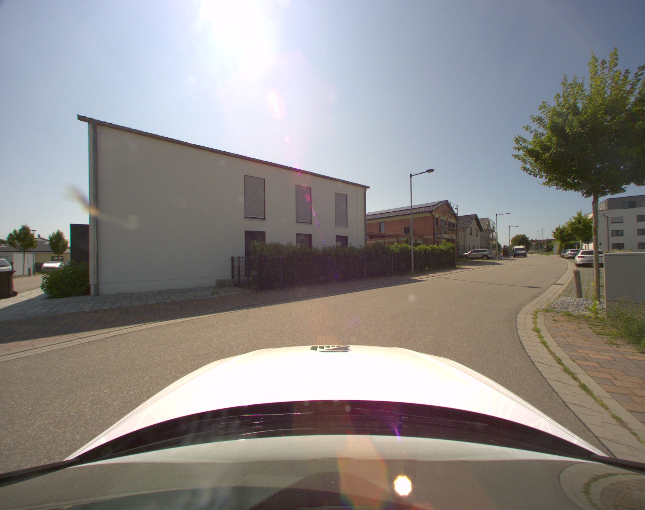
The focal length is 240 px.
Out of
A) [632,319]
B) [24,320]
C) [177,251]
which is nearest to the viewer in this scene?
[632,319]

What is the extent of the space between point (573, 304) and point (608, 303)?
2.42 meters

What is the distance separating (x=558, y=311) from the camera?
5.92 meters

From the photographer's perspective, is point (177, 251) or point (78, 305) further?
point (177, 251)

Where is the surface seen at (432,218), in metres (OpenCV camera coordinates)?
(12.05, -4.01, 27.62)

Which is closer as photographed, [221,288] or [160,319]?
[160,319]

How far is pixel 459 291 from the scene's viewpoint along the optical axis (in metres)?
9.07

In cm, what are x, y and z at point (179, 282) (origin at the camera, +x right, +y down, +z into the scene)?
(-608, 118, 995)

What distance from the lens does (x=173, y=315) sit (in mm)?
5844

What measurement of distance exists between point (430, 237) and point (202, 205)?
24.4 meters

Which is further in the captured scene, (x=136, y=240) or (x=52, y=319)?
(x=136, y=240)

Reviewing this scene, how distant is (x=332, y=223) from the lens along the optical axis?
15.0 m

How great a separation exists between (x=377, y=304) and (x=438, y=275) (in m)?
9.43

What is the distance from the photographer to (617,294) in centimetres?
495

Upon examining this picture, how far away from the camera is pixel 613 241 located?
2071 inches

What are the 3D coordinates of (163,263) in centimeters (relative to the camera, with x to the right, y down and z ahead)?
(-652, 37, 960)

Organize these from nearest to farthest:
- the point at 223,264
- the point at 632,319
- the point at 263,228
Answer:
the point at 632,319
the point at 223,264
the point at 263,228

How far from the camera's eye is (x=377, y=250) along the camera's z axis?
1379 centimetres

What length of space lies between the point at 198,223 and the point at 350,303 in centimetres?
751

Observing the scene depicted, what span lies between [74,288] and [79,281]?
0.30 metres

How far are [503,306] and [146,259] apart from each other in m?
12.1

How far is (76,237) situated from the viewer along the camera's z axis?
1062cm

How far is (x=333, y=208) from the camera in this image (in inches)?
594
